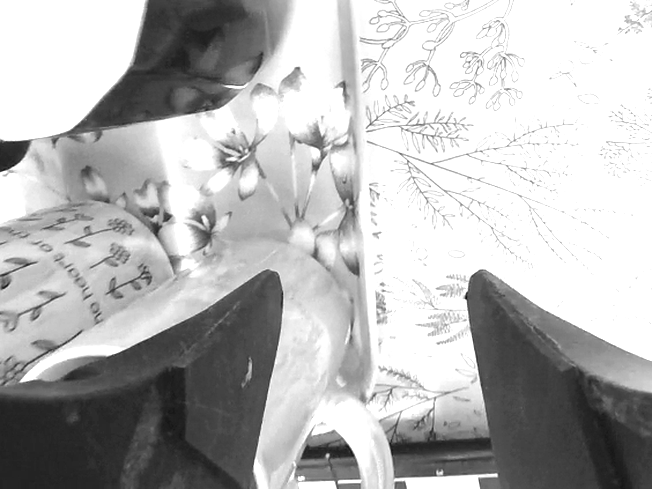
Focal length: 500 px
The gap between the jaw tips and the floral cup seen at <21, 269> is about 0.131 metres.
